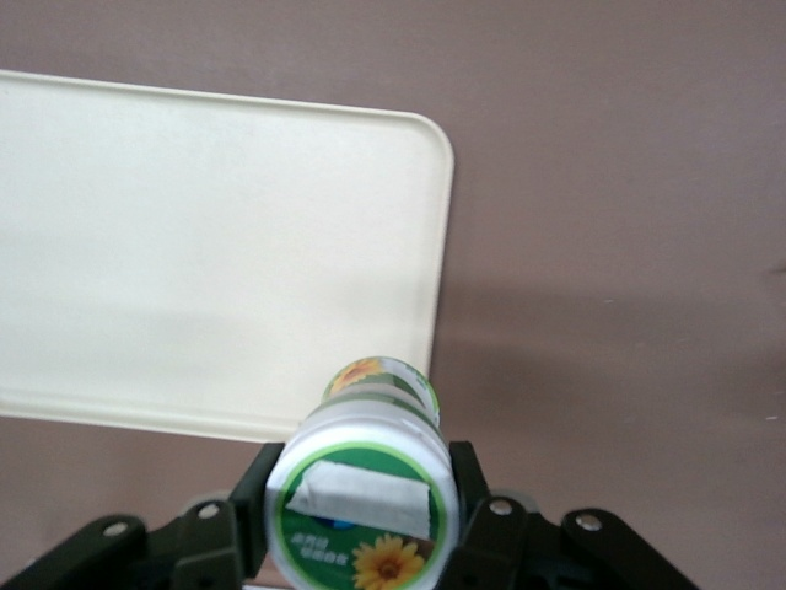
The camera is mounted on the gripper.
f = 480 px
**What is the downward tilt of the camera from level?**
77°

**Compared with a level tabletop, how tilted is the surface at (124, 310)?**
0°

